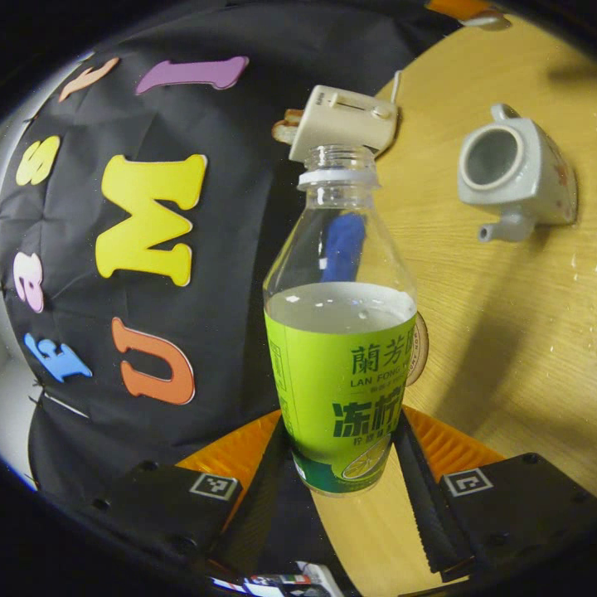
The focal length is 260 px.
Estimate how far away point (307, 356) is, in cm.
8.6
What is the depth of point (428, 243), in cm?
26.9
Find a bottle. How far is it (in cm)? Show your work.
Location: (339, 284)
Edge pixels: (266, 323), (414, 316)
Apparent size = √((414 - 266)² + (323 - 316)²) = 148 px
Real size ≈ 5.2 cm
Distance from the camera = focal length · real size / apparent size = 260 · 5.2 / 148 = 9.1 cm
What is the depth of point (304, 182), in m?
0.088
